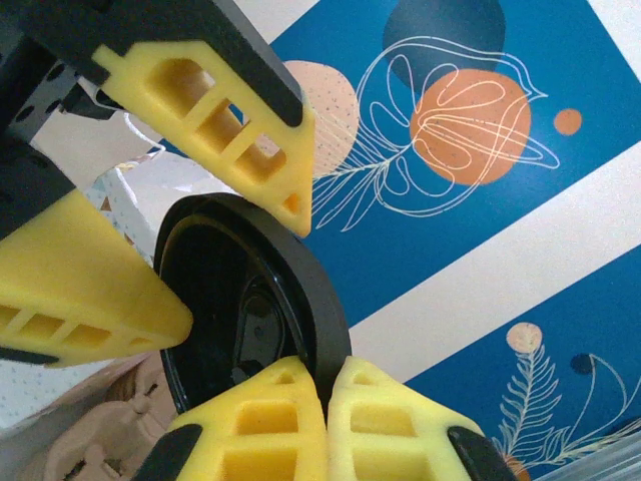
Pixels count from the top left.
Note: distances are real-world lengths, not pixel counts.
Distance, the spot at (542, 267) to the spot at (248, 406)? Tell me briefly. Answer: 60.6cm
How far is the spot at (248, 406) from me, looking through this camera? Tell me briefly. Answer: 7.2cm or so.
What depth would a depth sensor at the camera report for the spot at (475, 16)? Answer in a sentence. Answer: It's 52.4cm away.
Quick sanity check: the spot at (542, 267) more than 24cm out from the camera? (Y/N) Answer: Y.
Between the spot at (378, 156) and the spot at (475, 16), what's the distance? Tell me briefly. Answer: ~22.3cm
